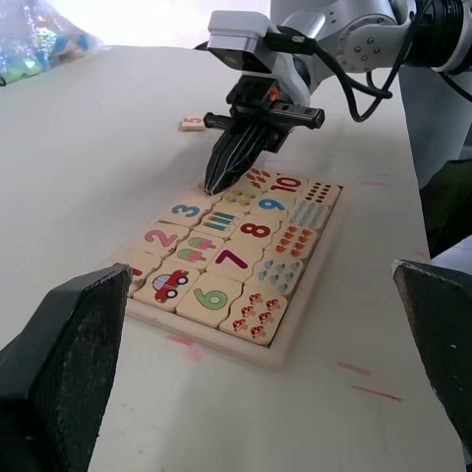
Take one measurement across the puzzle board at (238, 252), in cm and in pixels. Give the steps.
Physical span ≈ 12.2 cm
Edge pixels: (156, 220), (316, 282)
Apparent span = √((316 − 156)² + (282 − 220)²) = 172 px
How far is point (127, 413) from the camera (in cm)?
17.0
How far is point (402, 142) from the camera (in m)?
0.414
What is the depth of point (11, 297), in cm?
22.5
